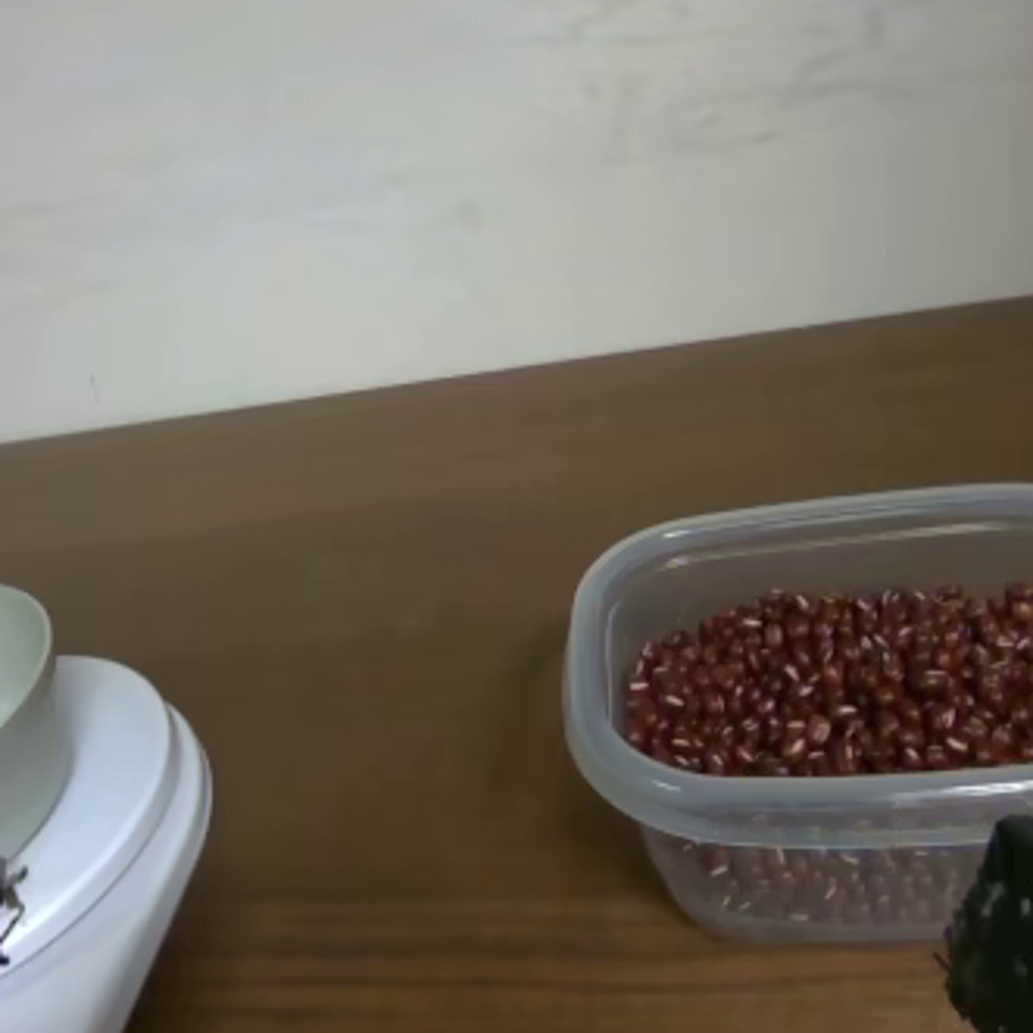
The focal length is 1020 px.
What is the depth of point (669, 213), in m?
0.575
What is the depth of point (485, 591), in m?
0.428
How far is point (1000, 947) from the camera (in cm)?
9.1
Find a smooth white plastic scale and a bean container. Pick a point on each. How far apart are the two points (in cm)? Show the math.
Smooth white plastic scale: pixel (110, 853), depth ≈ 28.6 cm
Bean container: pixel (797, 859), depth ≈ 23.2 cm
Difference across the image ≈ 17.9 cm
Depth difference = 28.6 - 23.2 = 5.4 cm
Straight-line distance = √(difference across the image² + depth difference²) = √(17.9² + 5.4²) = 18.7 cm
